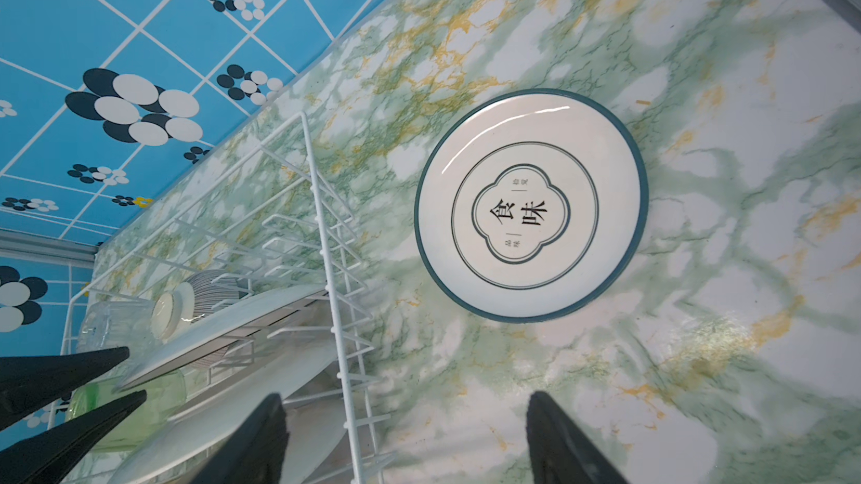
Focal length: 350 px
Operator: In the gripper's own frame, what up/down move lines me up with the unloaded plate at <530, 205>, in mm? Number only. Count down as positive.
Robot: 33
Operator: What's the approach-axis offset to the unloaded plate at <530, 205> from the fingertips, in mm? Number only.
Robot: 187
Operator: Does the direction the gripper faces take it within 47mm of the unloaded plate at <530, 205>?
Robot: no
